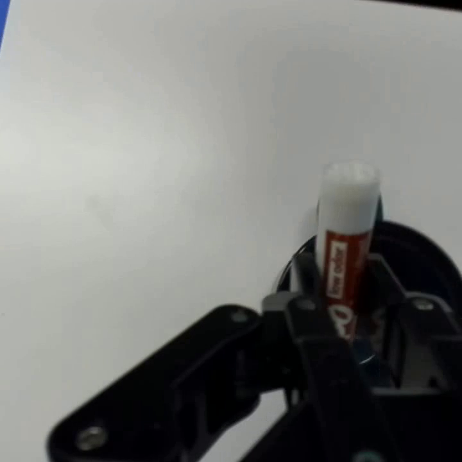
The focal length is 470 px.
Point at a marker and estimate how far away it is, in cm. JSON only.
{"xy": [350, 185], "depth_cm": 14.6}
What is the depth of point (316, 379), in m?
0.091
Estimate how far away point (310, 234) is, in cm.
34.0
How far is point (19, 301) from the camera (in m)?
0.324
